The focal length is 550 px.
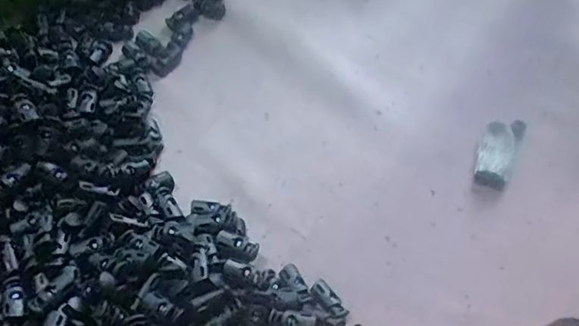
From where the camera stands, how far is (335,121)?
0.432m

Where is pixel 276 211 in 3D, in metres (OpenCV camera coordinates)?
(-0.009, 0.034, 0.388)

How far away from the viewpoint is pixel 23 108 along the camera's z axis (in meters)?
0.379

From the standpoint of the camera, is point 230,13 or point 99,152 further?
point 230,13

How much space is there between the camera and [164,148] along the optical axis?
41.6cm

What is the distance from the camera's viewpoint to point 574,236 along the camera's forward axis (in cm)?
38.4

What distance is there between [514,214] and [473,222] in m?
0.032

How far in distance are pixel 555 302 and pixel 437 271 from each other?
0.075 metres

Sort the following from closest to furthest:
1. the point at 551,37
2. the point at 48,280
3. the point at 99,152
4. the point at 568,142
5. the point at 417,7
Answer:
the point at 48,280 → the point at 99,152 → the point at 568,142 → the point at 551,37 → the point at 417,7

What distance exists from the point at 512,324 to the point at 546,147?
146 millimetres

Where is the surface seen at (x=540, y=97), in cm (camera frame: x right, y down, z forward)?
(20.3, -5.3, 44.6)

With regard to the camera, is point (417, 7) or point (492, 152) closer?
point (492, 152)

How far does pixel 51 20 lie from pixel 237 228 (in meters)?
0.268

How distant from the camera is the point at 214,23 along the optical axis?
490mm

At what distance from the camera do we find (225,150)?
0.417 metres

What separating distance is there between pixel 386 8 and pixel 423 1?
0.148ft

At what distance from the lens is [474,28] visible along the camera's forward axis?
0.508 metres

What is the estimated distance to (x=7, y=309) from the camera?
32.5 cm

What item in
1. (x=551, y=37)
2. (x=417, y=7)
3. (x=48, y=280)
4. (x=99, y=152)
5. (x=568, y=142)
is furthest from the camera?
(x=417, y=7)

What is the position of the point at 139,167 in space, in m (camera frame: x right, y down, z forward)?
(-0.104, 0.003, 0.383)

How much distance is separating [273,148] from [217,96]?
6.8 cm

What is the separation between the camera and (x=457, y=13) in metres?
0.521

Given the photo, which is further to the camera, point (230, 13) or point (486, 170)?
point (230, 13)
